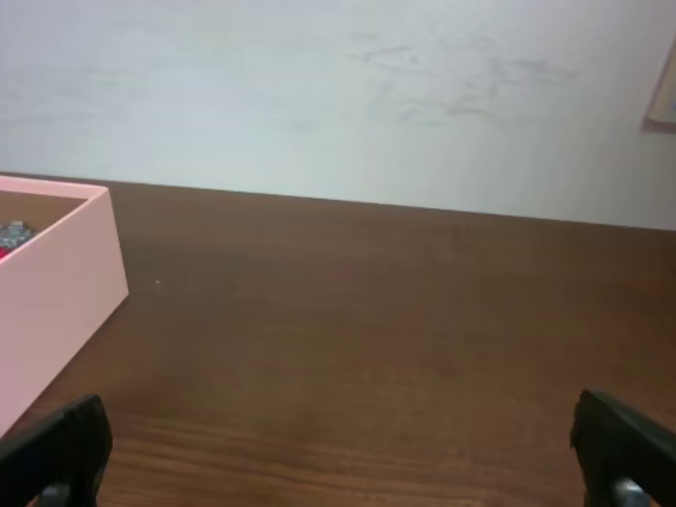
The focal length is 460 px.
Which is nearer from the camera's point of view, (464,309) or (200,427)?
(200,427)

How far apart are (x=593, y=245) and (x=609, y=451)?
21.34 inches

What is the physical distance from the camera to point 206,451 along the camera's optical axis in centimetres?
28.0

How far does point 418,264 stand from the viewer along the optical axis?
0.491 m

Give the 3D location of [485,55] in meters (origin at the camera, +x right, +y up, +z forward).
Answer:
(0.168, 0.226, 0.522)

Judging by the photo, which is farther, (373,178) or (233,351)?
(373,178)

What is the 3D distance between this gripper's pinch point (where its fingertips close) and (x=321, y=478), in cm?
20.1

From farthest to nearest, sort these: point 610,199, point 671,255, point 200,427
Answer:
point 610,199, point 671,255, point 200,427

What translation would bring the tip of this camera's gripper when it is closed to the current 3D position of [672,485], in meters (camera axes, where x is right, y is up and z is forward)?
(0.052, 0.000, -0.026)

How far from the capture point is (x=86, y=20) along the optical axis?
541 mm

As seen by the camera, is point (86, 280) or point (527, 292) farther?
point (527, 292)

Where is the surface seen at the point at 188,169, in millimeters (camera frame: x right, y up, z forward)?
(-208, 116, 627)

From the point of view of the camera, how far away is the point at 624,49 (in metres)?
0.505

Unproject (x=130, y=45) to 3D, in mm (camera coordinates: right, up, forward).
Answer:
(-255, 255, 552)

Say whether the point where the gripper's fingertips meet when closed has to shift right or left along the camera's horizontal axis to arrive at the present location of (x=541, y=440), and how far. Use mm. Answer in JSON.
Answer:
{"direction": "right", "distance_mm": 137}

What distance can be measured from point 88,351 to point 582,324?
16.57 inches

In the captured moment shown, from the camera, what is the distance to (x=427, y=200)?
62.0 centimetres

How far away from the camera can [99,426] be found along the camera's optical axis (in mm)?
92

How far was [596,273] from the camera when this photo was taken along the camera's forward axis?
499 mm

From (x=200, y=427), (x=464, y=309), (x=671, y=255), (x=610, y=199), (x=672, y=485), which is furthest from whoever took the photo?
(x=610, y=199)

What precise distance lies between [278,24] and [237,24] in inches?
1.92

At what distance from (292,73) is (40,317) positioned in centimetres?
39.2

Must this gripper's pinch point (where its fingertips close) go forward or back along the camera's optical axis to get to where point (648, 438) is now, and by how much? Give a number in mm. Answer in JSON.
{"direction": "back", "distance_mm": 21}

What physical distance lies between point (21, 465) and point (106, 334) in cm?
32.7

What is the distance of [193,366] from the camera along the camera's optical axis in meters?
0.340

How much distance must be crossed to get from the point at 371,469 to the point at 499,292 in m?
0.244

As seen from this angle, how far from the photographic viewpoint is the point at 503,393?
1.108 feet
